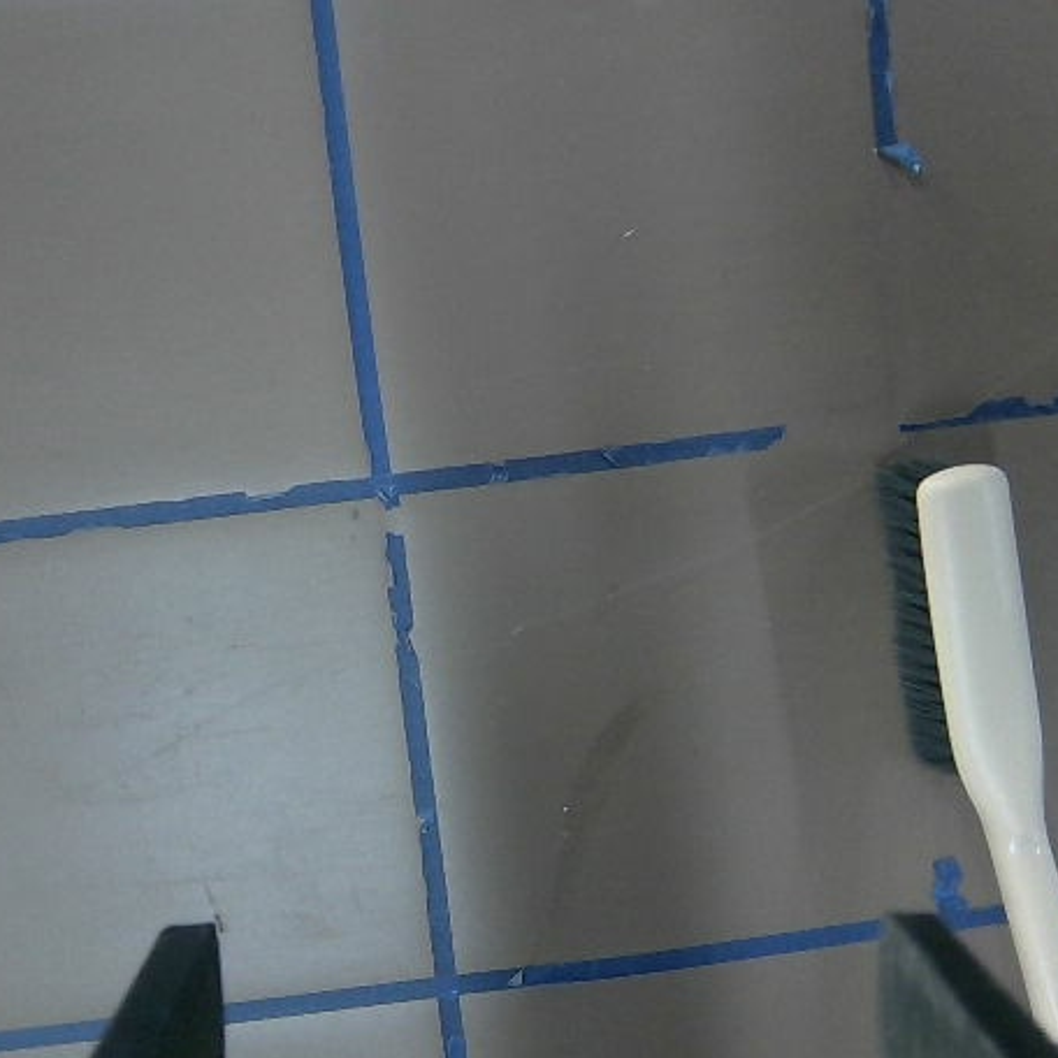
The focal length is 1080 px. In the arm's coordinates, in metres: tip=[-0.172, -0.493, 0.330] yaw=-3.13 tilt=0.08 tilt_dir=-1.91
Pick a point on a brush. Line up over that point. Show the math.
Brush: pixel (975, 706)
Where the gripper would land: (472, 658)
Offset right in the picture ≈ 0.206 m
Offset up in the picture ≈ -0.018 m
Picture right, in the arm's axes = (cos(yaw), sin(yaw)) = (cos(-3.13), sin(-3.13)) = (-1.000, -0.012)
Picture up, in the arm's axes = (-sin(yaw), cos(yaw)) = (0.012, -1.000)
Move = offset right × picture right + offset up × picture up = 0.206 × (-1.000, -0.012) + (-0.018) × (0.012, -1.000) = (-0.206, 0.016) m
Goal = tip + move = (-0.172, -0.493) + (-0.206, 0.016) = (-0.378, -0.477) m
Length of the move = √((-0.206)² + 0.016²) = 0.207 m
Lined up already (within 0.02 m)? 0.207 ≥ 0.02, so no
